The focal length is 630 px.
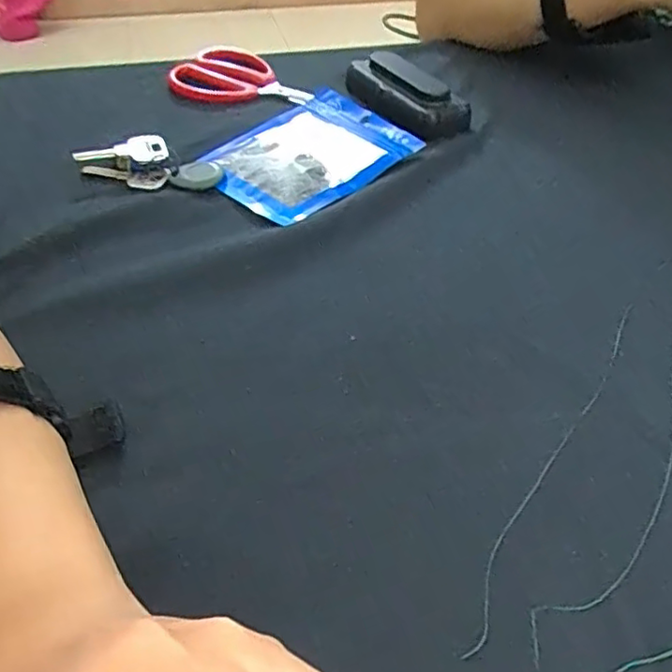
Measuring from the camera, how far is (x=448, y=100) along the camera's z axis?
0.455m

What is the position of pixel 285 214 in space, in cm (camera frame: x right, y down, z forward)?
(-3.0, -7.3, 37.5)

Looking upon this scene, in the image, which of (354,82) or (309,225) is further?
(354,82)

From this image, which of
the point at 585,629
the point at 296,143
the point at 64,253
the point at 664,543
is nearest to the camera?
the point at 585,629

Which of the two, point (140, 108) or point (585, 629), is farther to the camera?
point (140, 108)

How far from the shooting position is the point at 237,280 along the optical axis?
0.348 m

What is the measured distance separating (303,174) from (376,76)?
5.56 inches

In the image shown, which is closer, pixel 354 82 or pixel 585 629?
pixel 585 629

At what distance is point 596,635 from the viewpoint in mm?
217

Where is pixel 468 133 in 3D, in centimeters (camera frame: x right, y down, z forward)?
(9.6, -14.7, 45.5)

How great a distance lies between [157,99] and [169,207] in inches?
6.41

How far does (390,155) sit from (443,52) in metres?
0.224

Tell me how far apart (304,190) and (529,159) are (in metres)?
0.165

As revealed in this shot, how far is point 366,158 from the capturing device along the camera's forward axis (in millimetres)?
410

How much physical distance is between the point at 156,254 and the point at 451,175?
7.80 inches

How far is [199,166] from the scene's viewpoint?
1.316 ft

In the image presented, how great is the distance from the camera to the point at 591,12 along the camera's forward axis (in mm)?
475

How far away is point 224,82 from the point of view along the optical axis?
1.639ft

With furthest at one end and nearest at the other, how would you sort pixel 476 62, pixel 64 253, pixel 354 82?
1. pixel 476 62
2. pixel 354 82
3. pixel 64 253

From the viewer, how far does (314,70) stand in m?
0.600

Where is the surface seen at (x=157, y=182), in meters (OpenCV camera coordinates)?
(-0.112, -0.097, 0.395)

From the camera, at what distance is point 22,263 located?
0.335 meters

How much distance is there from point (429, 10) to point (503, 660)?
582mm
